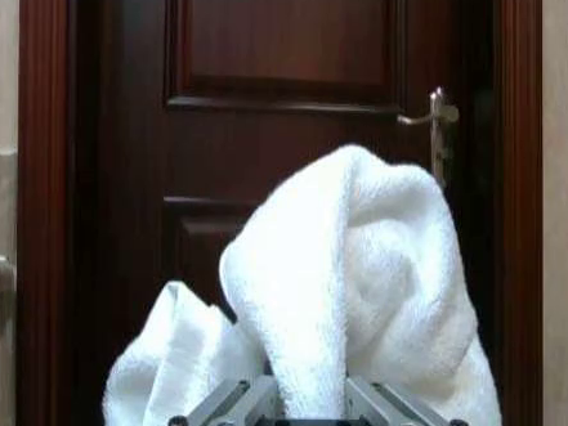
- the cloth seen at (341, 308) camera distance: 0.186 metres
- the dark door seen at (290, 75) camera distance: 0.792 metres
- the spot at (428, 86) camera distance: 0.820 metres
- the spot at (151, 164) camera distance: 0.751 metres
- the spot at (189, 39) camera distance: 0.771 metres
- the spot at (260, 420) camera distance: 0.145 metres
